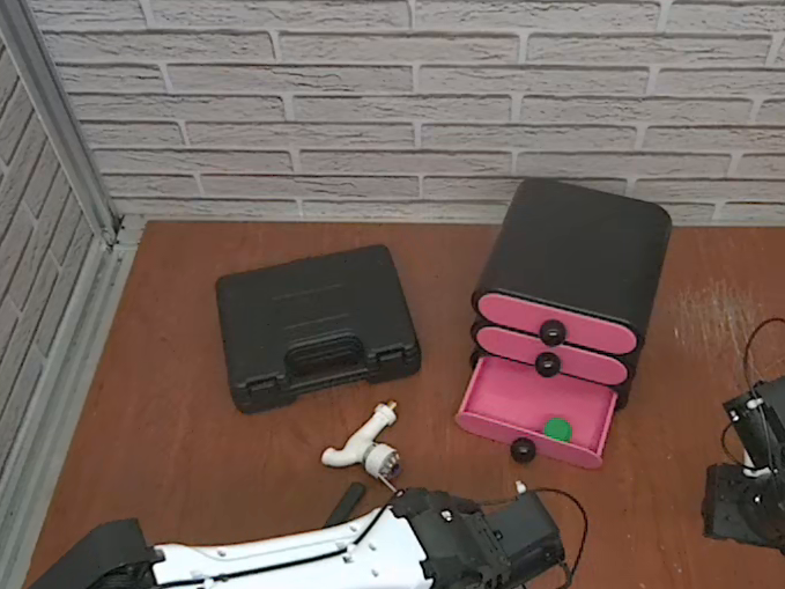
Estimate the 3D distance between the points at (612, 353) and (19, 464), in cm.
74.0
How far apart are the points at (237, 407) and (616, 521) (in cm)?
47.1
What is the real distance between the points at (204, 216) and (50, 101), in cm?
26.6
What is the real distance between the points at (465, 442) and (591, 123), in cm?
46.4
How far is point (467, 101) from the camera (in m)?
1.110
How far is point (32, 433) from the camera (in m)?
1.065
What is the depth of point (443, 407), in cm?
103.3
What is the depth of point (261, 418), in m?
1.030
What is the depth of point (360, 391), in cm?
104.6
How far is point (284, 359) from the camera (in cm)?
101.1
